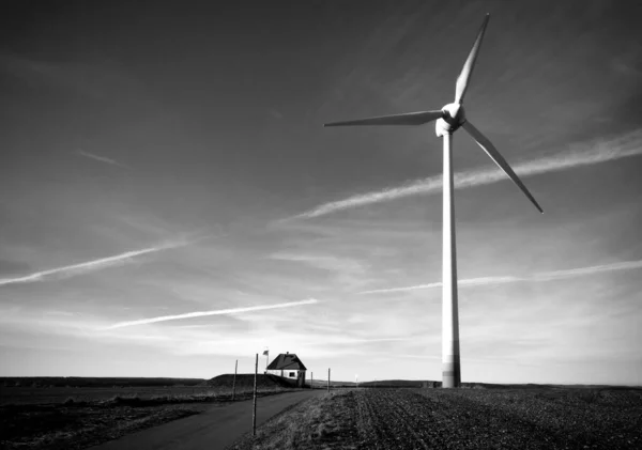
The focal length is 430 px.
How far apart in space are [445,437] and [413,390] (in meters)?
27.9

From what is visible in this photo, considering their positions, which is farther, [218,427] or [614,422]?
[218,427]

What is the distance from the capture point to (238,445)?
21297 millimetres

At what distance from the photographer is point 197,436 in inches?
962

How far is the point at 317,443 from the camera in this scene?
19.4 meters

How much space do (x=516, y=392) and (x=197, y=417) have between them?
27892mm

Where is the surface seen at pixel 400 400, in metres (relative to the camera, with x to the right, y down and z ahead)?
(6.46, 14.22, 34.72)

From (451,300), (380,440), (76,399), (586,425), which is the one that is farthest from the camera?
(76,399)

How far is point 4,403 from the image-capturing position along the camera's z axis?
153ft

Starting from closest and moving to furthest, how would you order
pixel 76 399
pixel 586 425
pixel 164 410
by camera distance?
pixel 586 425
pixel 164 410
pixel 76 399

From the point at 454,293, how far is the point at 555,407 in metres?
18.5

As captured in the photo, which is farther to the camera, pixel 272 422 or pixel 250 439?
pixel 272 422

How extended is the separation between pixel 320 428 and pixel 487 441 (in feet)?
26.3

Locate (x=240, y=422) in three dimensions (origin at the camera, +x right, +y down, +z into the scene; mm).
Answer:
(-5682, 13922, 30141)

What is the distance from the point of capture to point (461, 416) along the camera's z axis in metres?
24.8

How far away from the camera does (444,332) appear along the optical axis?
153 ft

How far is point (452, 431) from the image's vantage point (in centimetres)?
2070

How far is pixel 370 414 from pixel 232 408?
62.4 ft

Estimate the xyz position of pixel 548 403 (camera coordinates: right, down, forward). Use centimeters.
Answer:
(1636, 1285, 3083)

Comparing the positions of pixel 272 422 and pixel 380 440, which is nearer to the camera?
pixel 380 440

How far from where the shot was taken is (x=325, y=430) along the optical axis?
70.4 ft

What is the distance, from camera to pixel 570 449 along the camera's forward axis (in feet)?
57.5

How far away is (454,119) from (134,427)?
46.8 m
